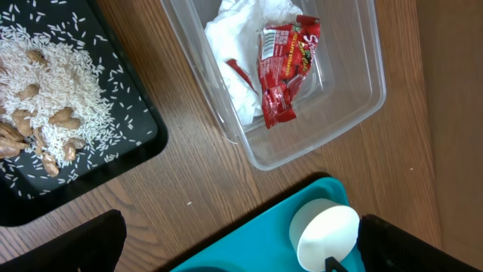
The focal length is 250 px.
As the camera sees it, getting the cup at x=324, y=225 to the black tray at x=46, y=193 takes a move of 13.8 inches left, 3.0 inches up and 4.3 inches back.
Since the small red snack wrapper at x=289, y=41 won't move, the black tray at x=46, y=193 must go to the right in the image to meet it.
In image terms, the vertical direction the black tray at x=46, y=193 must move to reach the small red snack wrapper is up.
